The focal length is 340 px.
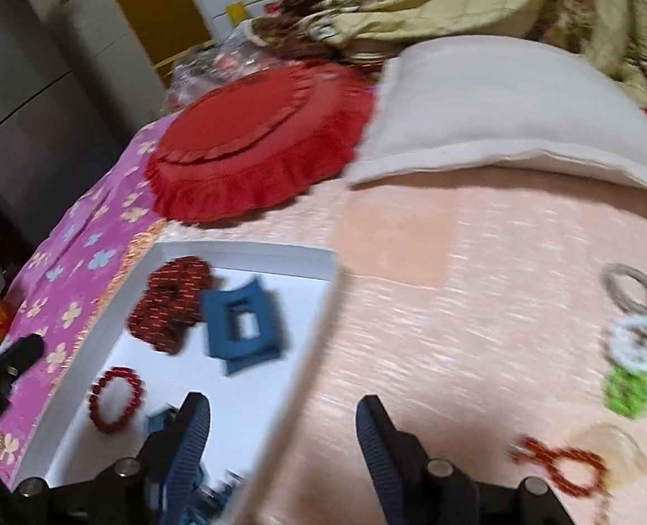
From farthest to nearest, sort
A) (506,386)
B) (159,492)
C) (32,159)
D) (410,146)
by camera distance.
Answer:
(32,159) > (410,146) > (506,386) > (159,492)

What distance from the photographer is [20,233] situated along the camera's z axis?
2.877 feet

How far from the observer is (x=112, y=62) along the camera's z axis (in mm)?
1156

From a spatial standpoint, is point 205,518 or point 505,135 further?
point 505,135

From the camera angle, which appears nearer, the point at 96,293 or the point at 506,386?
the point at 506,386

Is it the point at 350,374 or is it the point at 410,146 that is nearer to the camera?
the point at 350,374

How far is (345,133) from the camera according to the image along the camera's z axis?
0.351 meters

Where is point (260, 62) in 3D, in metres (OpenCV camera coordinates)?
(-0.135, -0.502, 0.730)

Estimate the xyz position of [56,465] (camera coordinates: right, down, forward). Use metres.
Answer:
(-0.238, 0.176, 0.195)

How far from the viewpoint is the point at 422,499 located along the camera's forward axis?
60 mm

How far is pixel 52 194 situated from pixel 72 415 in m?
1.158

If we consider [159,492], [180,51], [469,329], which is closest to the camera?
[159,492]

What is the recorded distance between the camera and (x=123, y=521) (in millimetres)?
43

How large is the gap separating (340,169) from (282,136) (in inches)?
2.71

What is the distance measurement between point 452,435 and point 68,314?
0.443 m

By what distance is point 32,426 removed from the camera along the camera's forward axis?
23.7cm

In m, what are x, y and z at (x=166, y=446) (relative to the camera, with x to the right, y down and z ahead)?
(-0.040, 0.046, 0.071)

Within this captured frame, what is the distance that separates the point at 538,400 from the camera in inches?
6.71

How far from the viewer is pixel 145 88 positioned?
1.261 metres

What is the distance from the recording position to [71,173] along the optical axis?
1.044 m

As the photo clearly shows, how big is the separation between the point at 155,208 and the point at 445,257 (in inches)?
13.84

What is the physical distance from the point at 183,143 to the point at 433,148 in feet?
0.967

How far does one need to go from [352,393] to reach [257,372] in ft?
0.225
